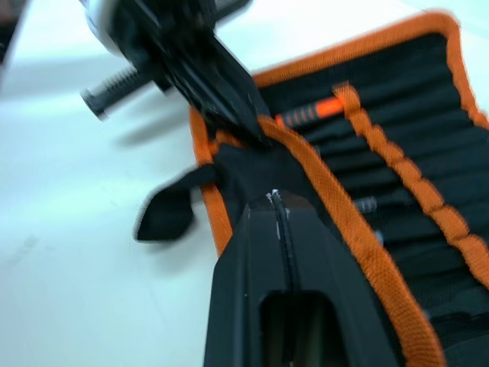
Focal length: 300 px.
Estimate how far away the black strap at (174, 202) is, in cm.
14.5
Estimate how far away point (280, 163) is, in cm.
16.0
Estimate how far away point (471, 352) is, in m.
0.098
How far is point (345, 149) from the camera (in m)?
0.160
